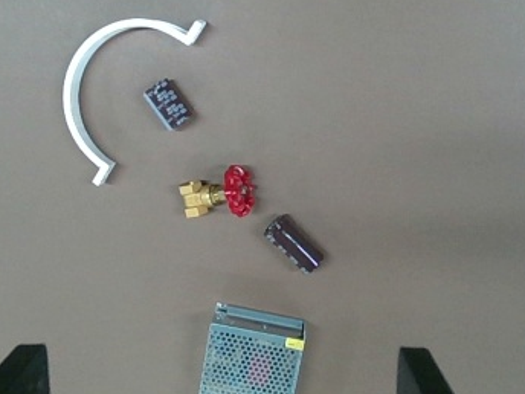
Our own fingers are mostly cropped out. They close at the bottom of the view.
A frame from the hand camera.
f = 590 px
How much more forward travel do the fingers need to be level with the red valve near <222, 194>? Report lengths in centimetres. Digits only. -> 44.3
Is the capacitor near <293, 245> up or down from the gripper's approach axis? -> down
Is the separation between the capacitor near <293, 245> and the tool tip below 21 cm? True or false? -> False.
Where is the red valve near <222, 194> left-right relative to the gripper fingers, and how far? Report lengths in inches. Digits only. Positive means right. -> -1.1
